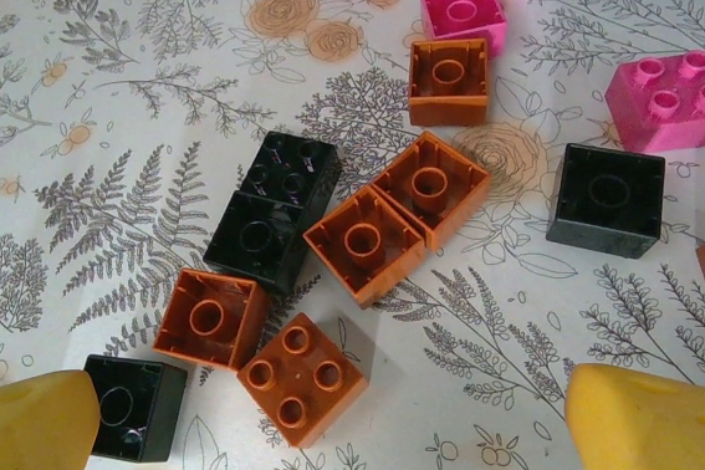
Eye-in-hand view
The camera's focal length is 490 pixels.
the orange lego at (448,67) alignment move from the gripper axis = Right: 5 cm / up: 4 cm.
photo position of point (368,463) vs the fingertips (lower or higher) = Lower.
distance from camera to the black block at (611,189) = 17 cm.
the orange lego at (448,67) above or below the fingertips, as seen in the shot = Above.
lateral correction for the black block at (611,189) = Right.
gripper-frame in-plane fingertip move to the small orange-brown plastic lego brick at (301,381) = Left: 1 cm / down: 5 cm.
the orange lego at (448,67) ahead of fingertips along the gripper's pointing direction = 14 cm.
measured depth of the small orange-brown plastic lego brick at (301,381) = 16 cm.
